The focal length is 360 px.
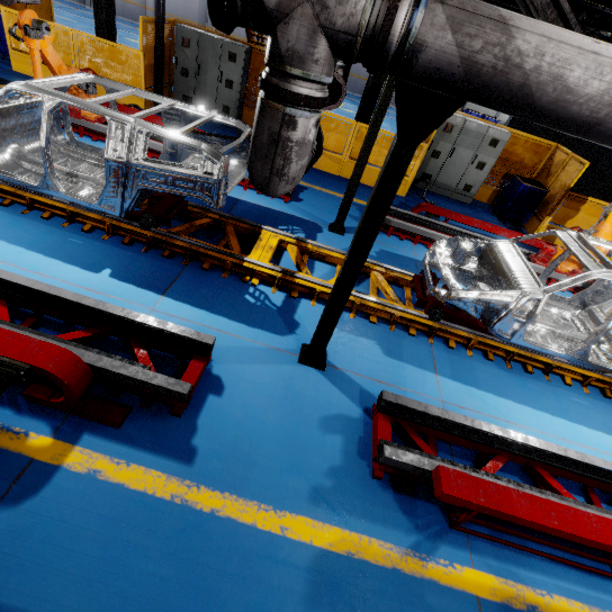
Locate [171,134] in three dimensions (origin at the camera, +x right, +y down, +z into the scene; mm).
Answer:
(-1714, -2177, 4483)

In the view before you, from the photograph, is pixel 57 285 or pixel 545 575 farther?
pixel 57 285

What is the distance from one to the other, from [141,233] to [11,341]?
296 centimetres

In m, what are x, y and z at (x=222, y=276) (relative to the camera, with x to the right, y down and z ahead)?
(-1.32, -0.47, 5.55)

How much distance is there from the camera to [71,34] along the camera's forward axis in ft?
30.6

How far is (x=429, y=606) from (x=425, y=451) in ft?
4.37

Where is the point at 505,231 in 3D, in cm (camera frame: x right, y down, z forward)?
(479, -181, 887)

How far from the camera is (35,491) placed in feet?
9.25

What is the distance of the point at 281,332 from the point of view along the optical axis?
4.99 meters

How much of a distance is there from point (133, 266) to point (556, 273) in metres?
8.75

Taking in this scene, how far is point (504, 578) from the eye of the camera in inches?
133

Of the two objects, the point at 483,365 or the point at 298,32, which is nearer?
the point at 298,32

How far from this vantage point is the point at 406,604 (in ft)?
9.83

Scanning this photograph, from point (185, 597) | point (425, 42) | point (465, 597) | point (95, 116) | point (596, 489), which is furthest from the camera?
point (95, 116)

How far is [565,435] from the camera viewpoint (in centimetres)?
501

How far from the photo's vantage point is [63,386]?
3082mm

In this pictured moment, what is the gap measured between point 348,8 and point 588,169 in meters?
18.1

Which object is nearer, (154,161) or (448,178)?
(154,161)

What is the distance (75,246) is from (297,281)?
3309 millimetres

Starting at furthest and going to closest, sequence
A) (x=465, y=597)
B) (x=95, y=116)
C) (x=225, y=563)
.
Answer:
(x=95, y=116), (x=465, y=597), (x=225, y=563)

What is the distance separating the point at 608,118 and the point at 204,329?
4216mm

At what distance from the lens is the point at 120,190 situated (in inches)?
191

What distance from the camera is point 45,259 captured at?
4773 millimetres
